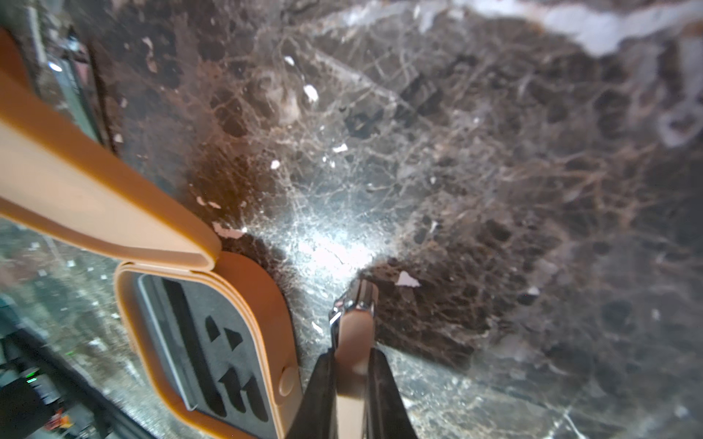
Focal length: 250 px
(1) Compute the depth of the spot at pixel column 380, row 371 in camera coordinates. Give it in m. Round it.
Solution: Roughly 0.08 meters from the viewpoint.
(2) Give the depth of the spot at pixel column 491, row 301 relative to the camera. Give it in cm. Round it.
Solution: About 8 centimeters.
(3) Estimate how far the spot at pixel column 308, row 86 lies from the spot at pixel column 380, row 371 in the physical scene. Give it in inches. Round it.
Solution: roughly 4 inches
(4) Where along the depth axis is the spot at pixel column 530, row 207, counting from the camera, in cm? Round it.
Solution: I'd estimate 7 centimeters.
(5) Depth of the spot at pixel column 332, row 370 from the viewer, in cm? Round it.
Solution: It's roughly 8 centimeters from the lens.
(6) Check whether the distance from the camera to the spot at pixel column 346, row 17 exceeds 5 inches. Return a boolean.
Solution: false
